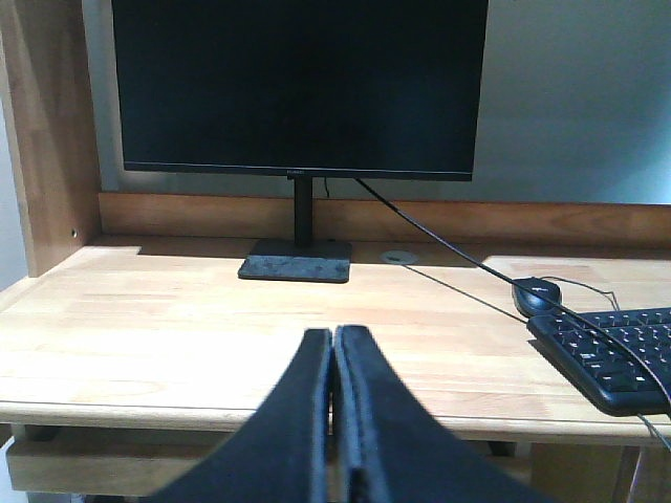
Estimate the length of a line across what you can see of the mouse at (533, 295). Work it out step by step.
Physical span ≈ 6.1 cm
Opposite edges: (514, 299), (559, 292)
Span in pixels = sqrt((559 - 514)^2 + (299 - 292)^2) = 46 px
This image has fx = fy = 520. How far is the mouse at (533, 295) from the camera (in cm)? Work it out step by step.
Depth = focal length * physical span / span in pixels = 520 * 6.1 / 46 = 69.0 cm
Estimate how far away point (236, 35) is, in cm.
75.3
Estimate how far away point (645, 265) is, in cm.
91.2
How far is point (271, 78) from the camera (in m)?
0.770
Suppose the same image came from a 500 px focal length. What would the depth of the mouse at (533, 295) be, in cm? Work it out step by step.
Depth = focal length * physical span / span in pixels = 500 * 6.1 / 46 = 66.3 cm
